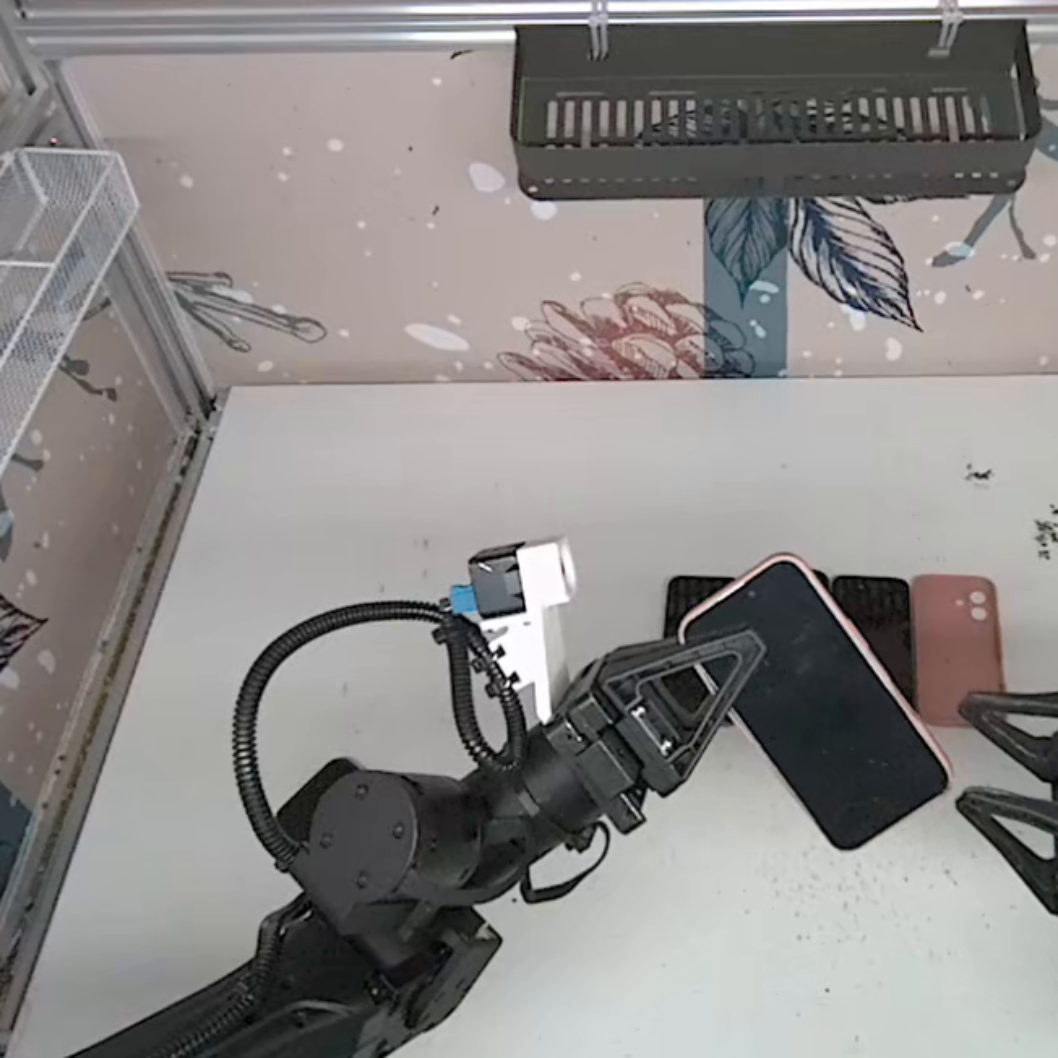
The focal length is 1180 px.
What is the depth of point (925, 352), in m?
1.267
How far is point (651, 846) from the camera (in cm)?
92.1
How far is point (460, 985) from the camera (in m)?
0.597
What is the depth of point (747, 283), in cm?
121.4
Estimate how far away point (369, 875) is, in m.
0.517
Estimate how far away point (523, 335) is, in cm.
124.7
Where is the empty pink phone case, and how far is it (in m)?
(958, 620), 1.061 m
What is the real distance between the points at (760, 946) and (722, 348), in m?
0.630
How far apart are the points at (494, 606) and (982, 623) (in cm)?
59.4
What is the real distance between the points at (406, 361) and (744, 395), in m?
0.365
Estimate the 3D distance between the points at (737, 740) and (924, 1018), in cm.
38.1
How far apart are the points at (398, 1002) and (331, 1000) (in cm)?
3.5
